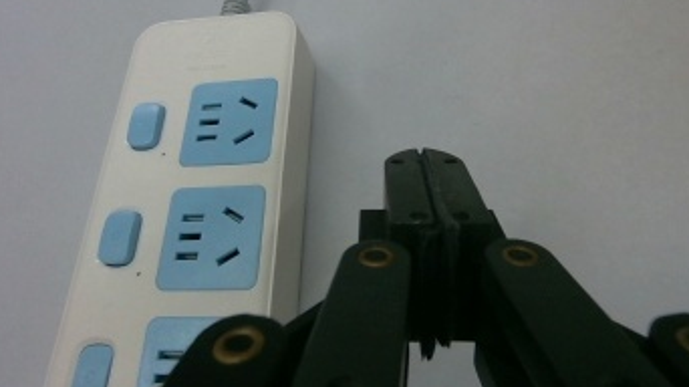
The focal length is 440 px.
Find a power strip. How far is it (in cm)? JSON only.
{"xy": [190, 254], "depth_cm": 14.2}
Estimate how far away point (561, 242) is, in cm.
15.5
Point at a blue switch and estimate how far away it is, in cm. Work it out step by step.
Position in the image: (148, 113)
Edges: (141, 151), (150, 103)
Size in pixels = sqrt((150 - 141)^2 + (151 - 103)^2) = 49 px
True size ≈ 1.9 cm
Depth = focal length * true size / size in pixels = 440 * 1.9 / 49 = 17.1 cm
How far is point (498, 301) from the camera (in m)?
0.07
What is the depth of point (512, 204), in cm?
16.3
